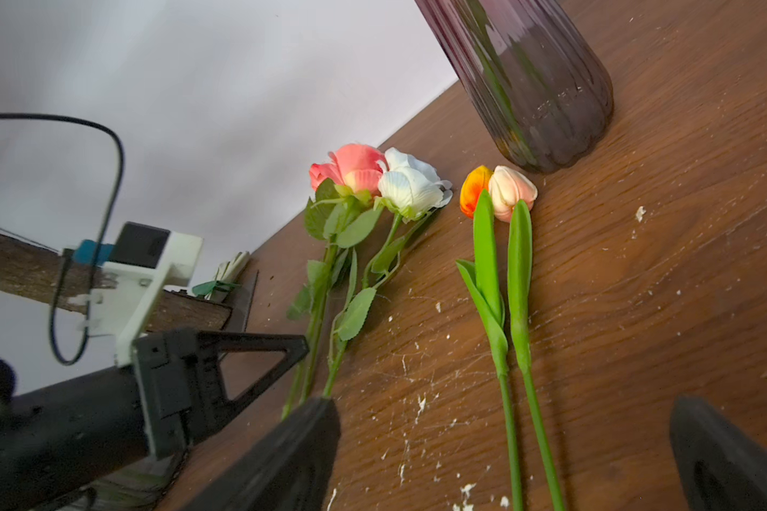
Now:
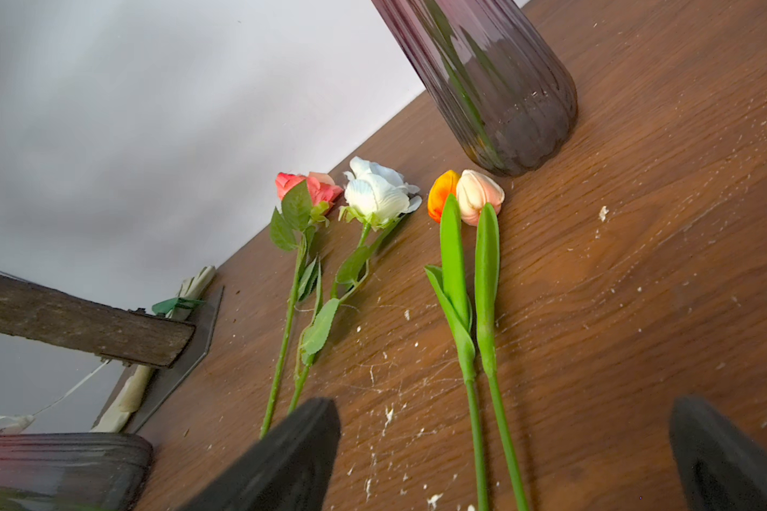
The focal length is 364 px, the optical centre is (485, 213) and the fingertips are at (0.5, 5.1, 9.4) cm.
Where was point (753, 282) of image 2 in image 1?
out of view
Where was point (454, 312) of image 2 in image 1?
[487, 307]
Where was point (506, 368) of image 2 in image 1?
[540, 364]
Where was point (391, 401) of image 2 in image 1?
[423, 391]
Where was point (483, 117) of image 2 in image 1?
[516, 112]
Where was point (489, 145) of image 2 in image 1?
[523, 141]
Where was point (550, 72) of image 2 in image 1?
[586, 67]
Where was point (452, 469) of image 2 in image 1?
[485, 460]
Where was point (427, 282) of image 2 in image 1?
[459, 276]
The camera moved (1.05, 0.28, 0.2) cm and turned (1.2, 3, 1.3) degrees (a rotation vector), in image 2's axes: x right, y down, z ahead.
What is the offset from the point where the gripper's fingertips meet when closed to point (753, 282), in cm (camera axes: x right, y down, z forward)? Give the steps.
Same point in image 1: out of view, so can't triangulate
Estimated depth: about 16.5 cm
Right of the camera: about 12.1 cm
Down from the camera: about 2.9 cm
Offset = (right, down, depth) - fingertips = (12.1, 2.9, 16.5) - (0.5, 5.1, 9.4) = (11.6, -2.2, 7.1) cm
Between the fingers? no
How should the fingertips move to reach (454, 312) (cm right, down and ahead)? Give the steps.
Same point in image 1: (487, 307)
Lens distortion: small
With the camera's turn undone = (487, 307) rotated by (-1.2, -3, -1.3) degrees = (470, 315)
Parallax in x = 470 - 454 = 16 px
Pixels from centre = 470 - 485 = -15 px
Depth = (focal length * move right - pixels from centre * move ahead) / parallax = (364 * 1.05 - (-15) * 0.2) / 16 = (382.2 - (-3)) / 16 = 385.2 / 16 = 24.1 cm
Right of the camera: about -2.1 cm
Down from the camera: about 6.2 cm
Offset = (right, down, depth) - fingertips = (-2.1, 6.2, 24.1) - (0.5, 5.1, 9.4) = (-2.6, 1.1, 14.7) cm
Between the fingers? no
